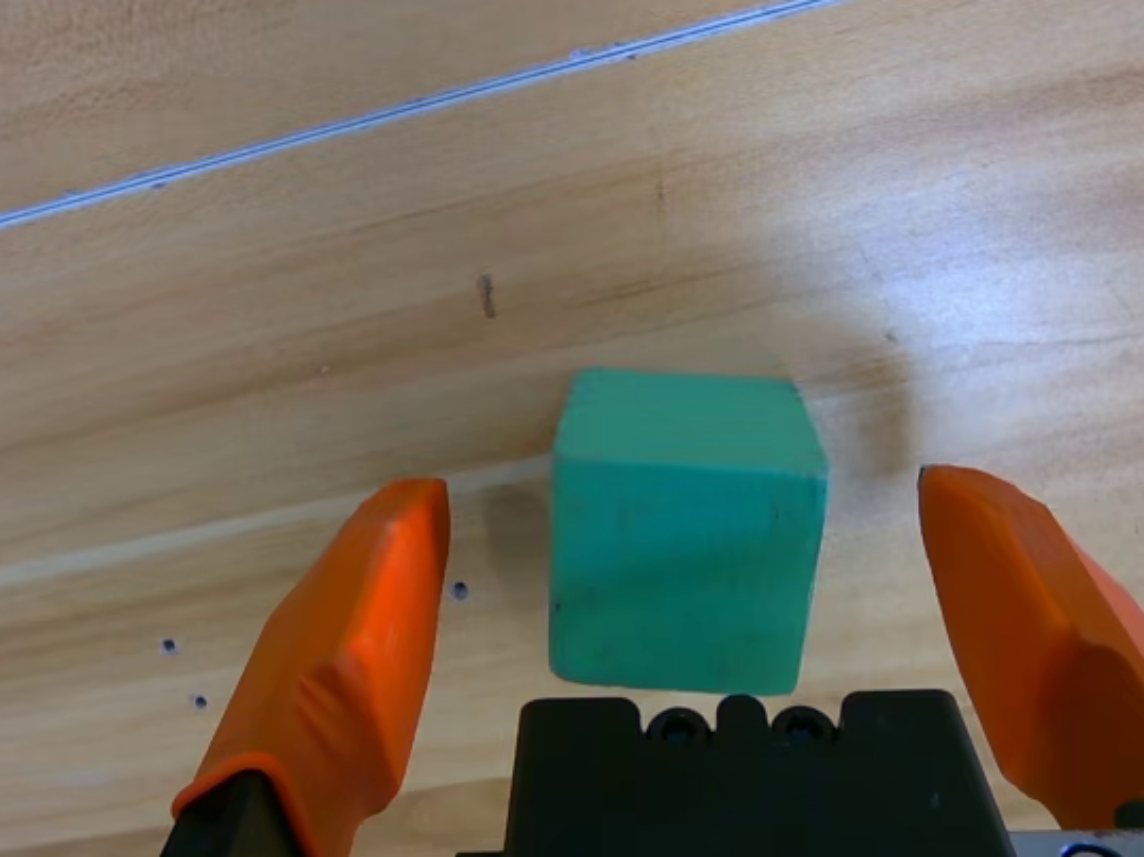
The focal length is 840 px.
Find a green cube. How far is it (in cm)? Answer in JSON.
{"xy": [683, 530], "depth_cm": 12.2}
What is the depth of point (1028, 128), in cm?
13.6
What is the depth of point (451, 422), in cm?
16.2
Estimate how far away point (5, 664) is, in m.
0.191
